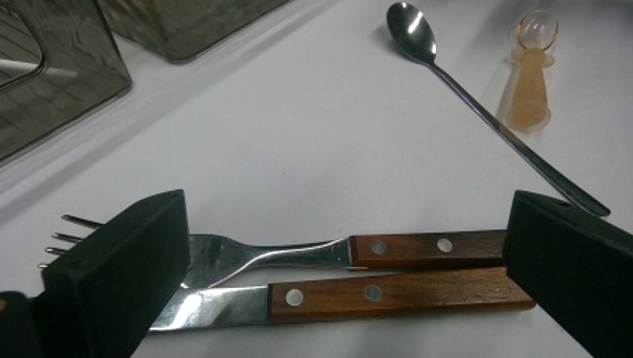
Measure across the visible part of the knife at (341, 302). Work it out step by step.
Physical size ≈ 1.3 cm
Endpoints: (340, 279), (342, 319)
Size in pixels = sqrt((342 - 340)^2 + (319 - 279)^2) = 40 px
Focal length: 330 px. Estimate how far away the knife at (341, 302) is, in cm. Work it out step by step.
Depth = focal length * physical size / size in pixels = 330 * 1.3 / 40 = 10.7 cm
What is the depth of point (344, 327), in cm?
11.6
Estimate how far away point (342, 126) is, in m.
0.18
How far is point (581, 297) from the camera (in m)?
0.07
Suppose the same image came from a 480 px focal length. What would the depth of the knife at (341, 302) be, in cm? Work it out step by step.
Depth = focal length * physical size / size in pixels = 480 * 1.3 / 40 = 15.6 cm
